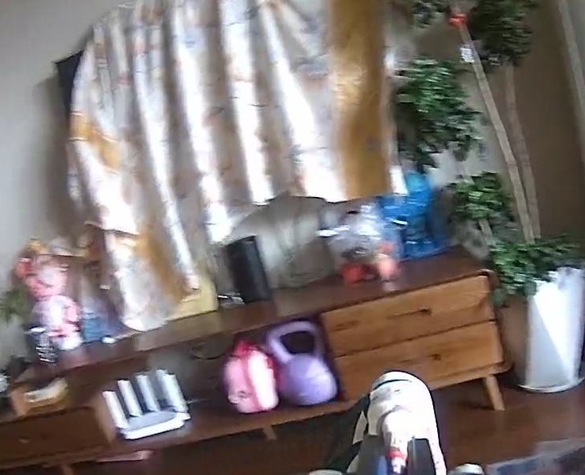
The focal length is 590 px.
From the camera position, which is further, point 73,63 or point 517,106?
point 73,63

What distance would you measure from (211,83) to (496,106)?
0.901 m

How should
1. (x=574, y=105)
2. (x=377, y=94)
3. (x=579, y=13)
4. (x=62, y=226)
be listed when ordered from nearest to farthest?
(x=579, y=13) → (x=574, y=105) → (x=377, y=94) → (x=62, y=226)

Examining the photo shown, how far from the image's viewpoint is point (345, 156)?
1.884 meters

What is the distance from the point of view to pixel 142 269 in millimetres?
2006

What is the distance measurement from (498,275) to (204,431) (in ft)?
3.471

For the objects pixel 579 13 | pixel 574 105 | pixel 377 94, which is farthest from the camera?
pixel 377 94

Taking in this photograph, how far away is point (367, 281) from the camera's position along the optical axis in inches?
72.58

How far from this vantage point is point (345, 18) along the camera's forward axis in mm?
1834

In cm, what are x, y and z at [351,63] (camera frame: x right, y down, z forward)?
(17.5, -56.1, 185.0)

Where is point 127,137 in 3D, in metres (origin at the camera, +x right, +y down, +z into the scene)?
(-0.564, -0.343, 1.944)

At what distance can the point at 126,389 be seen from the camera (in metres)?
1.983

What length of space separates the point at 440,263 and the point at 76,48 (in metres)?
1.504

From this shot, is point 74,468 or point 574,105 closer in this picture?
point 574,105

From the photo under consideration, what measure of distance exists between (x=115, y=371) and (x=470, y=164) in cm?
138.2

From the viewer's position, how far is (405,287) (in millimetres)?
1718

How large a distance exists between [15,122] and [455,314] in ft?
5.725

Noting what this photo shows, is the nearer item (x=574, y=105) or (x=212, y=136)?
(x=574, y=105)

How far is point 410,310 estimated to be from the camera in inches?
66.43

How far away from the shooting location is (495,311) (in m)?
1.676

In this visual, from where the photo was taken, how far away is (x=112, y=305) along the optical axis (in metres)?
2.079

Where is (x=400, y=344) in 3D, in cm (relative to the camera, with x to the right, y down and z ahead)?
(31.7, 31.4, 170.5)

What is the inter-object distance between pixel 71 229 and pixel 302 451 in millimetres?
1138
